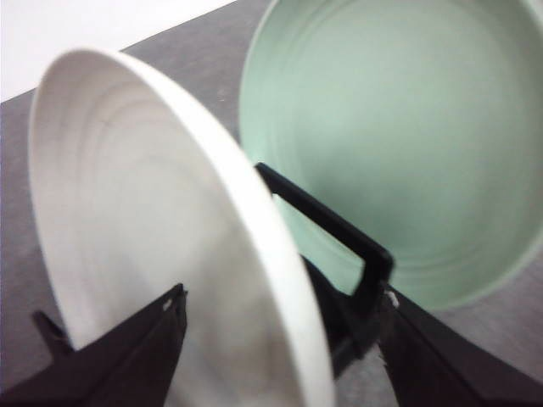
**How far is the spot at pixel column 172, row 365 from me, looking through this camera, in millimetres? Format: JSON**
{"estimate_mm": 111}

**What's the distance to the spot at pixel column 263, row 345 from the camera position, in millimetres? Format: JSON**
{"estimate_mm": 143}

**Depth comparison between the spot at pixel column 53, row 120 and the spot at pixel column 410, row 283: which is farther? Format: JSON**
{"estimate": "spot at pixel column 410, row 283"}

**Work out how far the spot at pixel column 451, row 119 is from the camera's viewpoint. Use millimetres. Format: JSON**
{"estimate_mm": 207}

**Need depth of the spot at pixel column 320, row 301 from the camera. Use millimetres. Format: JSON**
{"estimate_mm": 245}

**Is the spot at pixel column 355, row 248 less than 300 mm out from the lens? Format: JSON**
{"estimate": true}

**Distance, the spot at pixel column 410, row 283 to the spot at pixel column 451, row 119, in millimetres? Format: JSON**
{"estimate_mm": 95}

